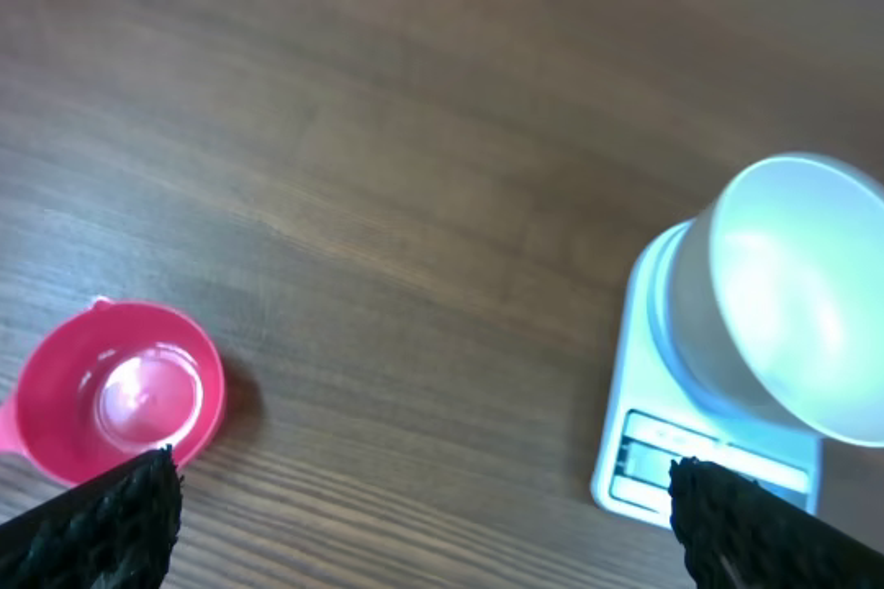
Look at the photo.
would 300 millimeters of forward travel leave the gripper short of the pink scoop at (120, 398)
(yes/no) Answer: no
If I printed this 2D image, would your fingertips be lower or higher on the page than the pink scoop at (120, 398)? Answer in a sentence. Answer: In the 2D image, the fingertips appear lower than the pink scoop at (120, 398).
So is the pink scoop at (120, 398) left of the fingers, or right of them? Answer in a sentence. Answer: To line up with the pink scoop at (120, 398), the gripper must shift left.
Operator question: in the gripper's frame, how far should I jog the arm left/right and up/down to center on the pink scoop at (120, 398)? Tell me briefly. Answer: Move the gripper 165 millimeters left and 96 millimeters down.
